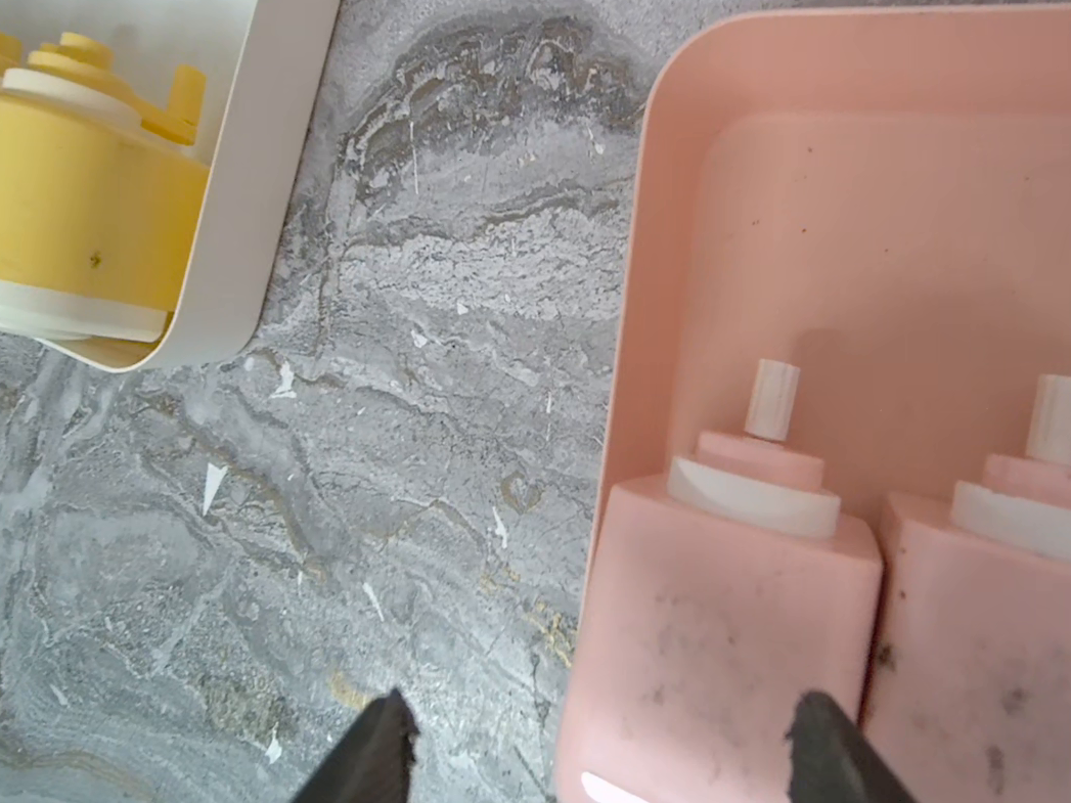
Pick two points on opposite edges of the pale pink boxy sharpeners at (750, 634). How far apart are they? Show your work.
Physical size ≈ 5.2 cm
Opposite edges: (585, 596), (866, 662)
Apparent size = √((866 − 585)² + (662 − 596)²) = 289 px
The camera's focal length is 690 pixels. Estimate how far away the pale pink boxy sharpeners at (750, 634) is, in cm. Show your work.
Depth = focal length × physical size ÷ apparent size = 690 × 5.2 ÷ 289 = 12.4 cm
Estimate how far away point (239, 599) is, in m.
0.258
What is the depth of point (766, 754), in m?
0.119
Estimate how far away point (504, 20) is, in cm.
24.5
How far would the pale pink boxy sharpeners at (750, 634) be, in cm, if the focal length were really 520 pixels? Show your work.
Depth = focal length × physical size ÷ apparent size = 520 × 5.2 ÷ 289 = 9.4 cm
